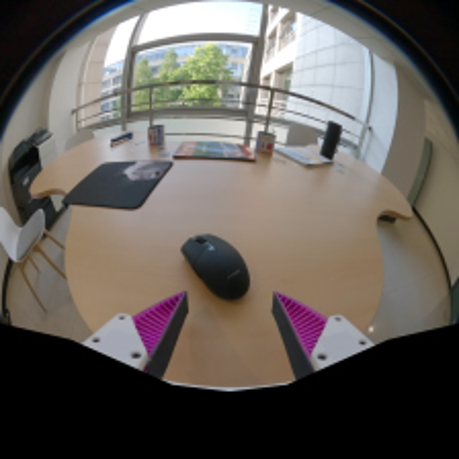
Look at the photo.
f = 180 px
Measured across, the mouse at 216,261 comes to 2.2 inches.
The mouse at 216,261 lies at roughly 8.3 inches from the camera.
